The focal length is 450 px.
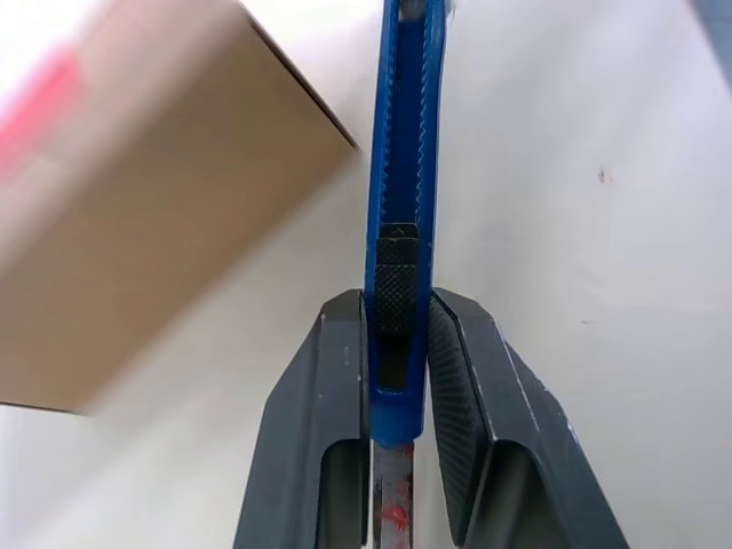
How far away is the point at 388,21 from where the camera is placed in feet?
0.316

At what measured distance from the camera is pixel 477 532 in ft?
0.212

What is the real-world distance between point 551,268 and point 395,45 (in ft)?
0.232

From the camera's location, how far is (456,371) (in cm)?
6.8

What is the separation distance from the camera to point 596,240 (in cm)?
12.0

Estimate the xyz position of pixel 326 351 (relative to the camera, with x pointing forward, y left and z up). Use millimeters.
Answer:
(70, 6, -12)

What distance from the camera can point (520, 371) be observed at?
0.220 feet

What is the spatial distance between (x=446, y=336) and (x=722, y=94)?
0.113 m

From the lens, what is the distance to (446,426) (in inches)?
2.81

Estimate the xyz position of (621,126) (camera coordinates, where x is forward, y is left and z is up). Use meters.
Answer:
(0.131, -0.075, 0.044)

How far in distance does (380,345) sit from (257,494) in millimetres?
40

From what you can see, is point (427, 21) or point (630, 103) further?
point (630, 103)

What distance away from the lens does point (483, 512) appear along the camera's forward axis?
6.3cm

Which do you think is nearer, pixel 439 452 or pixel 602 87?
pixel 439 452

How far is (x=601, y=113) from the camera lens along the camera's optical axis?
0.136 metres

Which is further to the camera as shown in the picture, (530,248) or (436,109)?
(530,248)

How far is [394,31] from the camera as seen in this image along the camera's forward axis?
96mm

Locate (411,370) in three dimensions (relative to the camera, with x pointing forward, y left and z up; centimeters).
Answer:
(8.9, -0.9, -1.9)

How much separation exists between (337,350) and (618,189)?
0.098 meters

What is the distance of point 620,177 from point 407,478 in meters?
0.099

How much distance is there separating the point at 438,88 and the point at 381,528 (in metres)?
0.092
